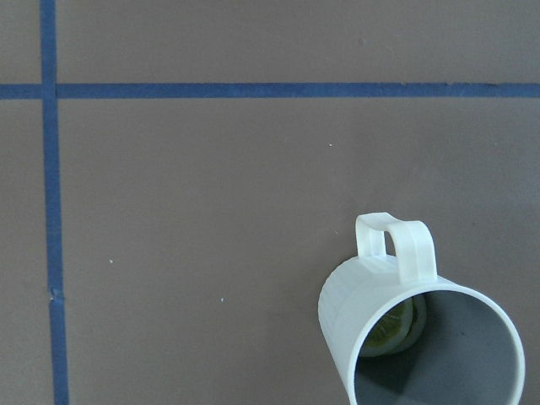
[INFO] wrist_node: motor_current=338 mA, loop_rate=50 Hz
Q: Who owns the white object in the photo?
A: Can't tell from the photo.
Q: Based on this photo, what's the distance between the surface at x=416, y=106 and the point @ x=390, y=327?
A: 14.9 cm
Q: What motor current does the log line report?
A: The log line reports a motor current of 338 mA.
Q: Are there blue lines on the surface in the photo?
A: Yes, blue lines run across the surface.
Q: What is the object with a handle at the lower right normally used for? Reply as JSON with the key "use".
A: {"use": "holding drinks"}
